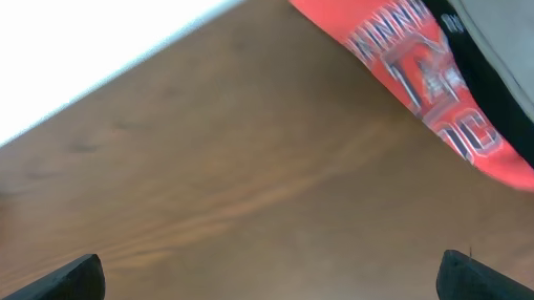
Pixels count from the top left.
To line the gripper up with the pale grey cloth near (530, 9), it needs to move 287 millimeters to the right.
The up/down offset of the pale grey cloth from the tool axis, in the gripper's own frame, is 64 millimeters up.
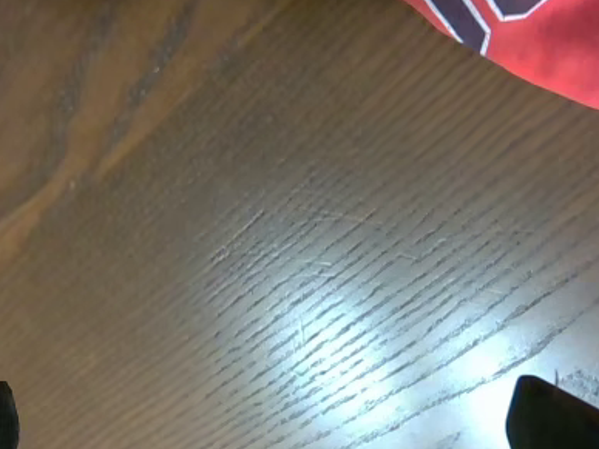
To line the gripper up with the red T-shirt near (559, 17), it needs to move 93 millimeters to the right.
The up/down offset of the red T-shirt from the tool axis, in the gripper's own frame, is 69 millimeters up.
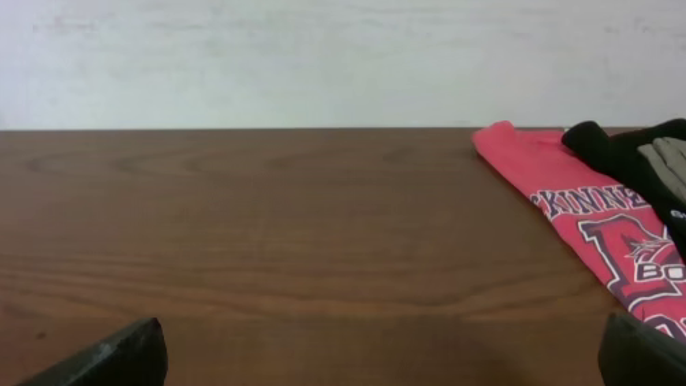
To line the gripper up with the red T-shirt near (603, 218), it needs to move 205 millimeters to the right.
